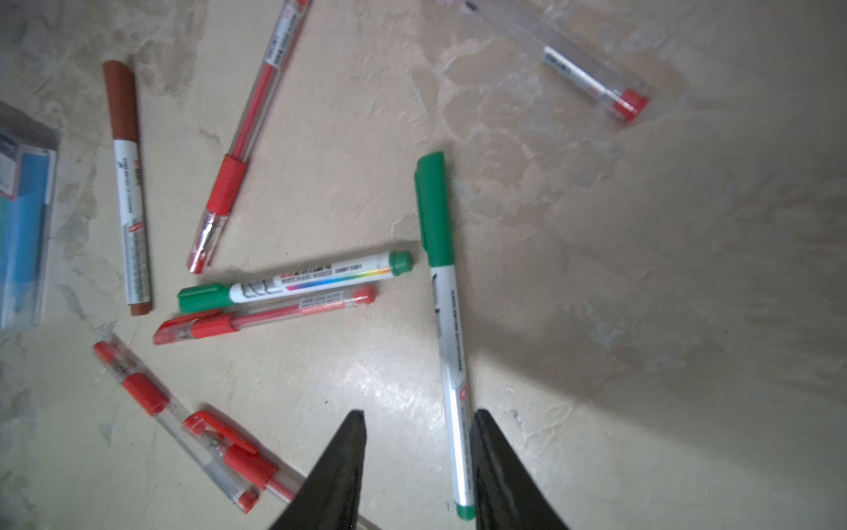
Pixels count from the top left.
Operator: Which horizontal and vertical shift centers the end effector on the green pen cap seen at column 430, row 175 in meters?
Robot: right by 0.004 meters / up by 0.063 meters
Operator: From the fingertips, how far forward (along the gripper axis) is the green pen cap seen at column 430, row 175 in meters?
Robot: 0.059 meters
